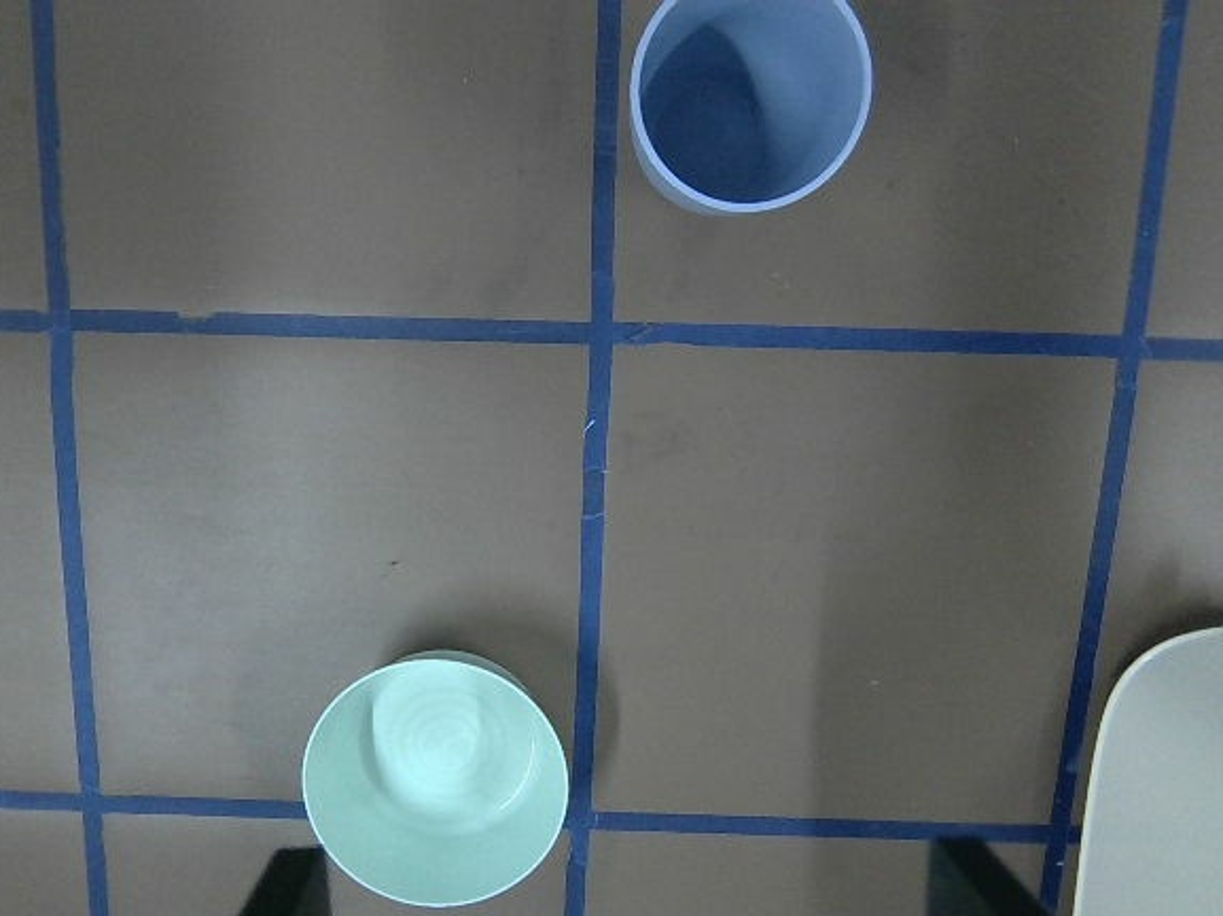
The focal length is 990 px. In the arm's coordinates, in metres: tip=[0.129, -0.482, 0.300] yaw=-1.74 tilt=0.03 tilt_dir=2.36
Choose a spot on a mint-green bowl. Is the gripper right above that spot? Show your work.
Mint-green bowl: at (433, 779)
Spot straight below the gripper: (588, 543)
Error right in the picture ≈ -0.078 m
Error up in the picture ≈ -0.118 m
Picture right, in the arm's axes = (cos(yaw), sin(yaw)) = (cos(-1.74), sin(-1.74)) = (-0.168, -0.986)
Picture up, in the arm's axes = (-sin(yaw), cos(yaw)) = (0.986, -0.168)
Move = error right * picture right + error up * picture up = -0.078 * (-0.168, -0.986) + (-0.118) * (0.986, -0.168) = (-0.103, 0.097) m
Target = tip + move = (0.129, -0.482) + (-0.103, 0.097) = (0.026, -0.385) m
Distance to move = sqrt((-0.103)^2 + 0.097^2) = 0.141 m
Lined up (within 0.02 m)? 0.141 >= 0.02, so no
